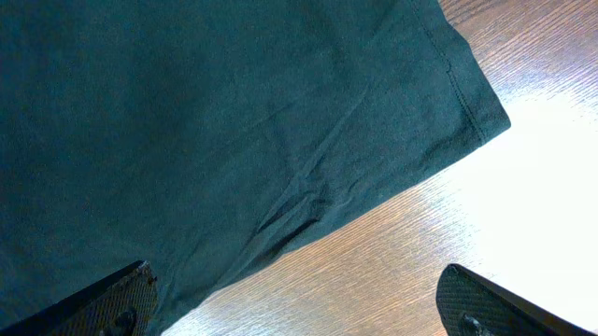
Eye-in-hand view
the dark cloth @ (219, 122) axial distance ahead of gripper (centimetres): 18.5
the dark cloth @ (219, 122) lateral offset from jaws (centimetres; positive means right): -6.9
